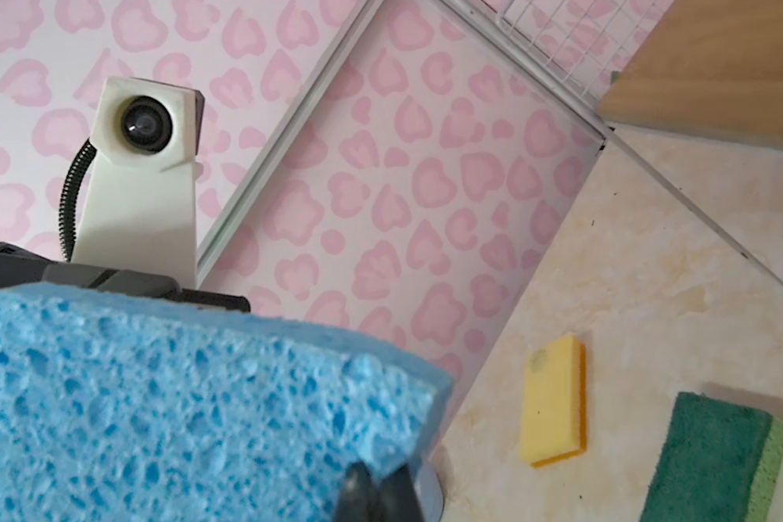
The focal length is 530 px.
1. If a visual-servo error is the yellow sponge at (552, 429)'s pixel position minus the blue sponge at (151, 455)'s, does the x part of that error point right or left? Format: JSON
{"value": "right"}
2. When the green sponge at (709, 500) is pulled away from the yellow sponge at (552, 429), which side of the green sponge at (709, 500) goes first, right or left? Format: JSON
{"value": "right"}
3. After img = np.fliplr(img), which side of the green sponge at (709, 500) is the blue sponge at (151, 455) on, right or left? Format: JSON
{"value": "right"}
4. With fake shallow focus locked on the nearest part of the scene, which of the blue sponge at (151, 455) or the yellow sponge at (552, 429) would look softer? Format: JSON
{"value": "the yellow sponge"}
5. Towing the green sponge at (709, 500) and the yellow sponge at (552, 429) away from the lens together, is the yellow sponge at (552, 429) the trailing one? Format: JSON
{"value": "no"}
